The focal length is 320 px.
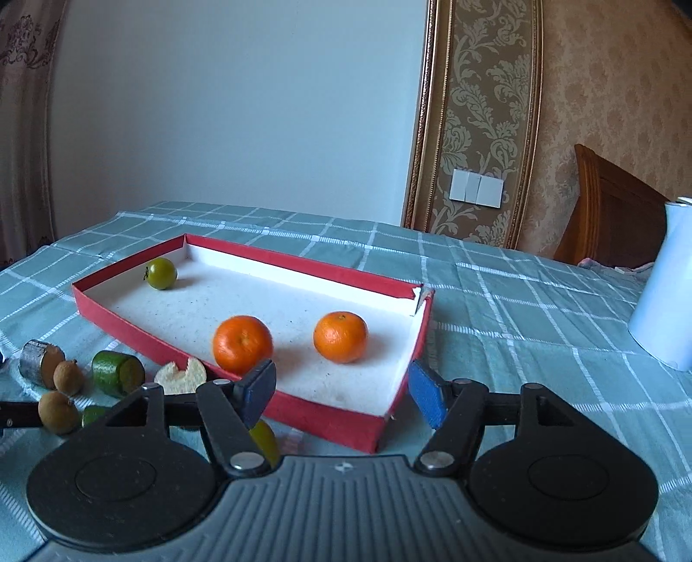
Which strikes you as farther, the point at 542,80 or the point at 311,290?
the point at 542,80

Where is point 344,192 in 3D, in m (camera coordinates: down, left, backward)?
(-0.277, -0.003, -0.909)

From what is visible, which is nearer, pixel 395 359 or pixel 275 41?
pixel 395 359

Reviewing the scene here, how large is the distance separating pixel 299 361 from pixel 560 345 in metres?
0.289

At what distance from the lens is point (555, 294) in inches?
17.48

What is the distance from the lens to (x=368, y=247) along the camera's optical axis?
20.44 inches

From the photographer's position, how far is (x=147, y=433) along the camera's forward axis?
5.8 centimetres

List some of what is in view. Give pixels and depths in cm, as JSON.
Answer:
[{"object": "red tray", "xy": [329, 426], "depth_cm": 17.6}, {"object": "orange", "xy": [242, 344], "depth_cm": 21.8}, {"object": "green tomato", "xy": [161, 273], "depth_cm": 30.9}]

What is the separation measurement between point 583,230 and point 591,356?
83.0 centimetres

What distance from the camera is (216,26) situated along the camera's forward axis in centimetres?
65.5

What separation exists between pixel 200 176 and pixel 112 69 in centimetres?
52.6

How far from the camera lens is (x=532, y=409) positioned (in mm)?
70

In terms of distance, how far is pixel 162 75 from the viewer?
2.299ft

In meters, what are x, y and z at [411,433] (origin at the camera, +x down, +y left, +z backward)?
(0.096, -0.045, -0.195)

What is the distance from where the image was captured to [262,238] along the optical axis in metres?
0.522

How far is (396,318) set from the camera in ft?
1.064

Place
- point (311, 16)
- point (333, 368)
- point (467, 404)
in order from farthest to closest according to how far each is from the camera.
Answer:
point (311, 16) → point (333, 368) → point (467, 404)

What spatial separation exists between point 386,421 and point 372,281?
191mm
